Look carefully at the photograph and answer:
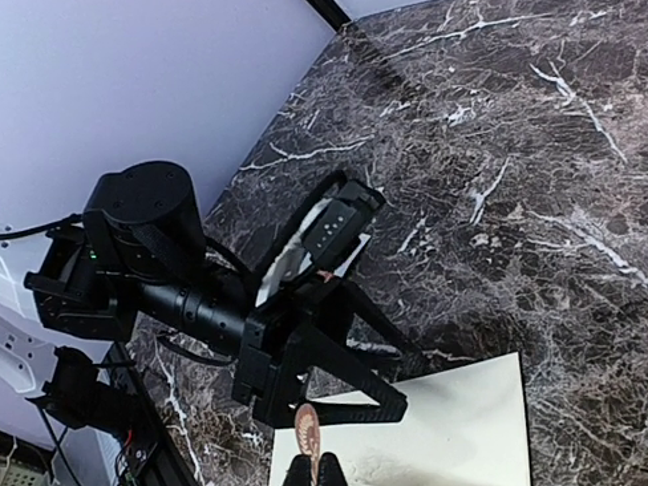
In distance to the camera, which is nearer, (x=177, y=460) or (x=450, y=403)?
(x=450, y=403)

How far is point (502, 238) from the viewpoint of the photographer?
1.093ft

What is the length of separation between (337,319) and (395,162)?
0.215 meters

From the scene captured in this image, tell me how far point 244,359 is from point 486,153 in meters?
0.278

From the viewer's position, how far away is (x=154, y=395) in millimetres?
547

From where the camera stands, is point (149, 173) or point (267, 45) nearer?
point (149, 173)

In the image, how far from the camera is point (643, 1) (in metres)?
0.335

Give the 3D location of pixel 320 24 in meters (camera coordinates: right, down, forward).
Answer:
(-0.005, -0.431, 0.830)

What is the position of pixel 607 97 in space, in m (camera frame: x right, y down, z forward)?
(0.242, -0.123, 0.323)

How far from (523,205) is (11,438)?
0.854 meters

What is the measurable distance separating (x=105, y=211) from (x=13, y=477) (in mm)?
720

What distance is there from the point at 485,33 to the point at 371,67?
0.623 feet

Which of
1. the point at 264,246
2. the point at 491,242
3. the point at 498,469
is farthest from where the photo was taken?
the point at 264,246

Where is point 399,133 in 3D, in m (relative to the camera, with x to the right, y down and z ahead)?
(0.084, -0.122, 0.495)

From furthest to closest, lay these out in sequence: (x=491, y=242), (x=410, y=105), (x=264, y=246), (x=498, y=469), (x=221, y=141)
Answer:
(x=221, y=141) → (x=264, y=246) → (x=410, y=105) → (x=491, y=242) → (x=498, y=469)

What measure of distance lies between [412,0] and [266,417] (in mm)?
688

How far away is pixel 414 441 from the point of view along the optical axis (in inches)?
11.42

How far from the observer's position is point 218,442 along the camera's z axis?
42.1 centimetres

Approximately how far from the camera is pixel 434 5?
23.77 inches

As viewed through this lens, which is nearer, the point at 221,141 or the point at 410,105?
the point at 410,105

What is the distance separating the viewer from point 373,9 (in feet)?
2.505

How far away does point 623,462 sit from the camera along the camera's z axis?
19.4 centimetres

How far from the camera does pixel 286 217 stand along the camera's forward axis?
556mm
